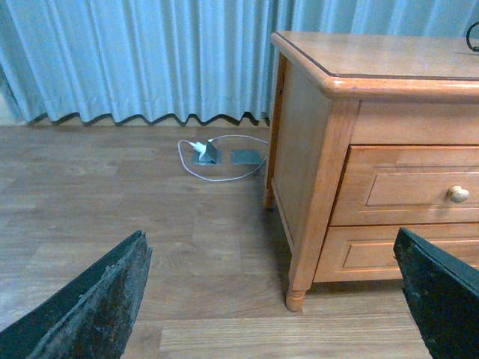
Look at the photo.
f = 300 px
Query: Report fingertip-to-drawer located at x=394, y=185 range.
(A) 20.6 centimeters
(B) 42.8 centimeters
Result: B
